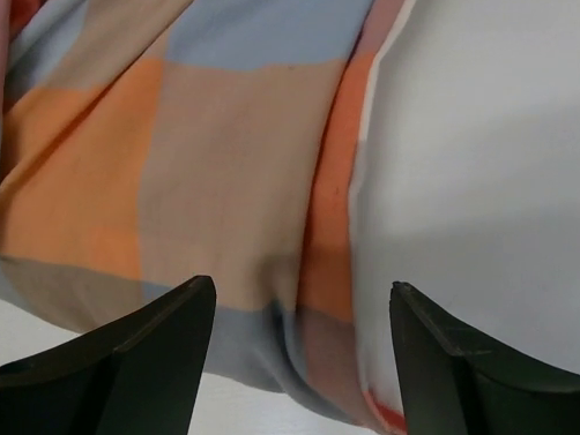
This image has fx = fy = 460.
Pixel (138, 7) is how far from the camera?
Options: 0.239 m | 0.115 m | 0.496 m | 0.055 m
0.239 m

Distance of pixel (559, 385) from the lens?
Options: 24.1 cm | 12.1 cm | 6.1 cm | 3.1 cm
6.1 cm

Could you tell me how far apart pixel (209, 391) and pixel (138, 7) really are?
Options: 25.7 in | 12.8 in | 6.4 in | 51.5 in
12.8 in

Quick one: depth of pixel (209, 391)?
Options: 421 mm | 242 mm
421 mm

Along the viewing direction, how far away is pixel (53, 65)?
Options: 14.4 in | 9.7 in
9.7 in

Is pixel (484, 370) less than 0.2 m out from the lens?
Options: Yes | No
Yes

